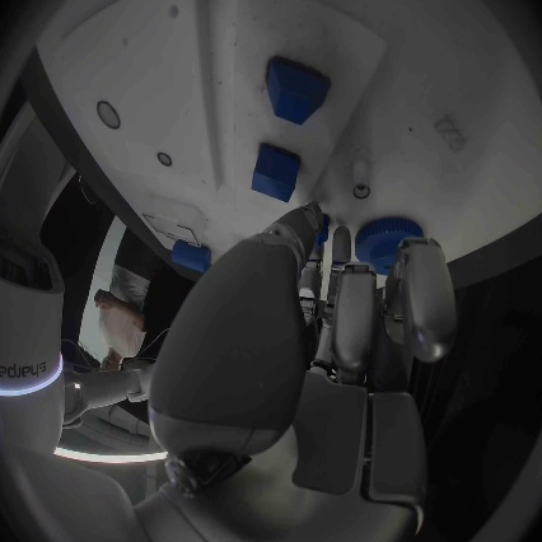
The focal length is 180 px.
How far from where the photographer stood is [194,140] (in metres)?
0.087

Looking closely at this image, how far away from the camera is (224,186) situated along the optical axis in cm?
13.1

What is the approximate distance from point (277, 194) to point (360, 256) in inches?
3.83

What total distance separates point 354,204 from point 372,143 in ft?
0.143

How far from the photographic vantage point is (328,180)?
0.100 metres

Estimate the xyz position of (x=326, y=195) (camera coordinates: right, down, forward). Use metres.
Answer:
(0.038, -0.042, 0.112)

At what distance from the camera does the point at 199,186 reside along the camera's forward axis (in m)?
0.124

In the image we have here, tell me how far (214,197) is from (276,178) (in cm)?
8.9

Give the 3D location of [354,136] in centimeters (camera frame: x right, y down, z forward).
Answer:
(4.1, -5.4, 7.0)

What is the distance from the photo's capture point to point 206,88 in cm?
6.1

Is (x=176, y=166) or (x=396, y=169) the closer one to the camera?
(x=396, y=169)

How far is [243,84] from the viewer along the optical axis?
5.6 centimetres

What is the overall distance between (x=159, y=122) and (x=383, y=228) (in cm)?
15.8

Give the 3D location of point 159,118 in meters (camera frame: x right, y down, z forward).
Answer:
(-0.066, -0.070, 0.074)

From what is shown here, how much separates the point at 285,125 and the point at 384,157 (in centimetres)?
5.4

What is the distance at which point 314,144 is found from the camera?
0.241 ft

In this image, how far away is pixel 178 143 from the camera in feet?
0.293

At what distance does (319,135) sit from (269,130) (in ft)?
0.080

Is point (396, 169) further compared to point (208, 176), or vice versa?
point (208, 176)

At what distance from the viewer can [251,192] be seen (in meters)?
0.117
